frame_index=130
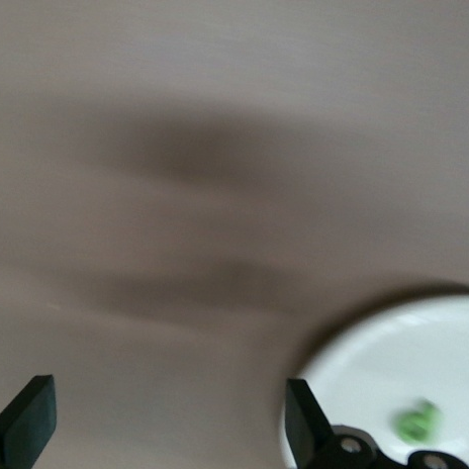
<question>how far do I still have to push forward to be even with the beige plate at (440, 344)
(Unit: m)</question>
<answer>Approximately 0.081m.</answer>
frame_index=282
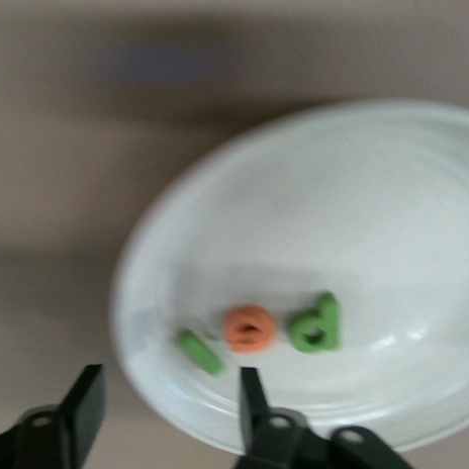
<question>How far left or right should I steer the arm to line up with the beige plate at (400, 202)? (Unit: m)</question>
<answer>0.095m right to line up with the beige plate at (400, 202).</answer>
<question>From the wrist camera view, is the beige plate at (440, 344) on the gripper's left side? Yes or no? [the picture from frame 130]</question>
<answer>No</answer>
